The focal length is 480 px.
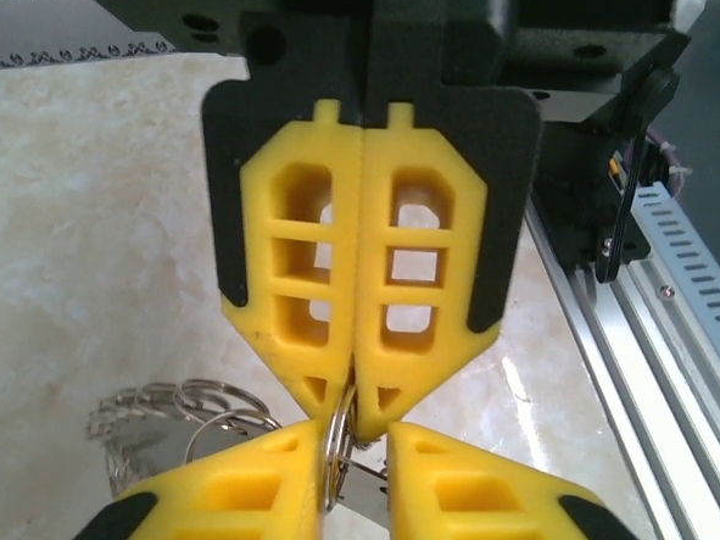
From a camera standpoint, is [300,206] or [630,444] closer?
[300,206]

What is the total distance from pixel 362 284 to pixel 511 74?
0.061 meters

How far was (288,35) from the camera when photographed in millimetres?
73

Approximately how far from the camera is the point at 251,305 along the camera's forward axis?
0.288 feet

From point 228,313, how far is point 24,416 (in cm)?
30.3

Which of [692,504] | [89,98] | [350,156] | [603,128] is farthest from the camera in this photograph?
[89,98]

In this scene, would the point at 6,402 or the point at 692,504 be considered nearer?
the point at 692,504

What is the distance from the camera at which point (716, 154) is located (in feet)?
1.429

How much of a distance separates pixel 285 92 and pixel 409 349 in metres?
0.049

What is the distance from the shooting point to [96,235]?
1.273 ft

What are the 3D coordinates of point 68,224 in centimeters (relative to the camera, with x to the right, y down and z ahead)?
(-24.4, -3.8, 39.5)

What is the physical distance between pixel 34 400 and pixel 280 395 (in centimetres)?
16.4

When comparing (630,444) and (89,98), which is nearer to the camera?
(630,444)

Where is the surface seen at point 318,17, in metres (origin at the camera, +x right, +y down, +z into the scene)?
(-0.006, -0.039, 0.073)

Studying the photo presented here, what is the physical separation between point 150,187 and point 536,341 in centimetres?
34.1

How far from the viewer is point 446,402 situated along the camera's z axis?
0.310 metres

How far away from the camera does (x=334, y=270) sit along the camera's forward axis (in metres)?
0.083

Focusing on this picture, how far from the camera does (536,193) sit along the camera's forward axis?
0.400m

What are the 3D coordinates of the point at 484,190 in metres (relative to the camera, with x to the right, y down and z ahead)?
(0.019, -0.012, 0.074)

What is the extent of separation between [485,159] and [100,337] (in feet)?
1.117

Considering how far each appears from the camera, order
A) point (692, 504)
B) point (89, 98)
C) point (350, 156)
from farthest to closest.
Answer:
point (89, 98)
point (692, 504)
point (350, 156)

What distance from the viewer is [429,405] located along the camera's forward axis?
0.309 meters

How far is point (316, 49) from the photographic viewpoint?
73mm
